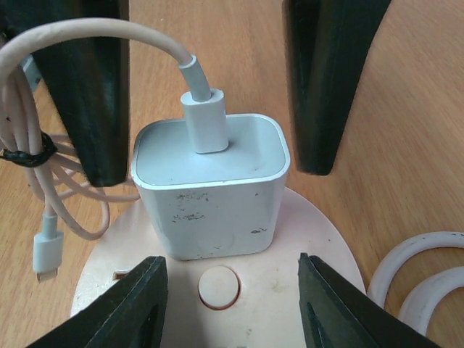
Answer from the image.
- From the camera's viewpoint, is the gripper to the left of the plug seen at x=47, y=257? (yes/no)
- No.
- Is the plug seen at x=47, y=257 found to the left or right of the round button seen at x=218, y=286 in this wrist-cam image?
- Left.
